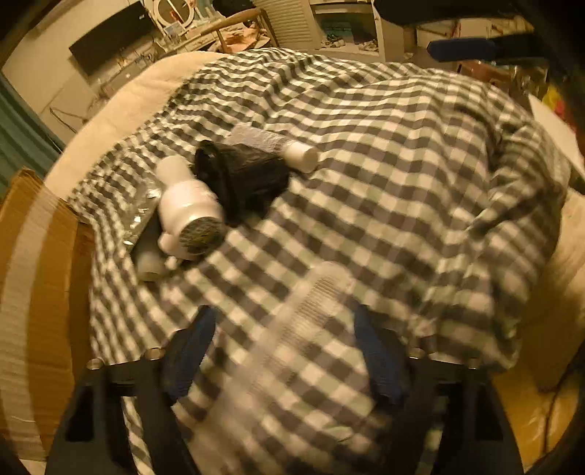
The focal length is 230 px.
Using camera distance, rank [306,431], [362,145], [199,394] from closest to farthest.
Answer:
1. [306,431]
2. [199,394]
3. [362,145]

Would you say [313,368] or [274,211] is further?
[274,211]

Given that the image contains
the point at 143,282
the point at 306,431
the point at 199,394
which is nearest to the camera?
the point at 306,431

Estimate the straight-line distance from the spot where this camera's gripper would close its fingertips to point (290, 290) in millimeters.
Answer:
13

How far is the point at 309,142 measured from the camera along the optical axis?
0.165 meters

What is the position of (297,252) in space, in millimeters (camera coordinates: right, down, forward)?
(8, 1, 137)

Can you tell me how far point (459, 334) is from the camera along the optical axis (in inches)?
3.15

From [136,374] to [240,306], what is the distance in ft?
0.255

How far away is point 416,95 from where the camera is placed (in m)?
0.121

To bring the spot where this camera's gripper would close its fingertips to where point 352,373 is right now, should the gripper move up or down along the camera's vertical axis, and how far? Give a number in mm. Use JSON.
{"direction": "down", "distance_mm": 25}

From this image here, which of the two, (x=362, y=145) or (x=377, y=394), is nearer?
(x=377, y=394)

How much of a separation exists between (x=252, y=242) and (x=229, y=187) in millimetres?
38

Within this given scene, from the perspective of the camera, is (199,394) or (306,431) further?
(199,394)

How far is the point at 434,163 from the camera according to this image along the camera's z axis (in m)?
0.105

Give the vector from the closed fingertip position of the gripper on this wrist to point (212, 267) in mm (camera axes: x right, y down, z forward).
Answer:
(-46, -23, 11)

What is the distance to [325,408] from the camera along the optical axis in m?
0.090

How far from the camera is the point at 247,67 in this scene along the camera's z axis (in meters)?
0.235

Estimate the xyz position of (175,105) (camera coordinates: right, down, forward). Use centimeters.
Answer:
(-17.0, -22.6, 26.7)

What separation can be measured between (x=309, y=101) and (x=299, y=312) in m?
0.191

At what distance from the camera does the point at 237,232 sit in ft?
0.493

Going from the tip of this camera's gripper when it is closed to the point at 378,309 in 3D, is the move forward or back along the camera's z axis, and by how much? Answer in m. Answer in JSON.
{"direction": "back", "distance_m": 0.027}

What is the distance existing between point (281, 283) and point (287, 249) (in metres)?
0.022

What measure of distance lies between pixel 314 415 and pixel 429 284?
0.301 feet

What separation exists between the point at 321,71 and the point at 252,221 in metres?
0.215

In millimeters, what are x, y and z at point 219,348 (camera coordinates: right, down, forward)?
(-38, 58, 121)

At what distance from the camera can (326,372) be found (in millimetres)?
98

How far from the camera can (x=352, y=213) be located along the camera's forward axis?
131 millimetres
